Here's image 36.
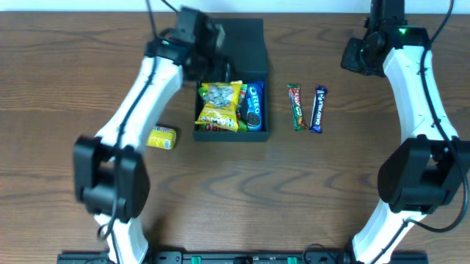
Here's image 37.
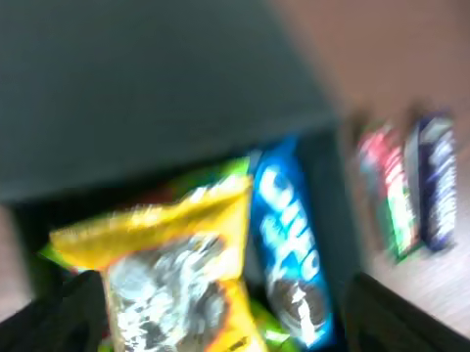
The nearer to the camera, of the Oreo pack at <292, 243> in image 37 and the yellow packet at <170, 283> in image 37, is the yellow packet.
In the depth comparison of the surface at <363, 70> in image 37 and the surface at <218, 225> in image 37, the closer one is the surface at <218, 225> in image 37.
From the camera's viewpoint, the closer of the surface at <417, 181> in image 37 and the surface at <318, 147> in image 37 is the surface at <318, 147> in image 37.
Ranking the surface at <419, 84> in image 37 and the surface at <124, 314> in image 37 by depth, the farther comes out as the surface at <419, 84> in image 37.
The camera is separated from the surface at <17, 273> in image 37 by eight inches.
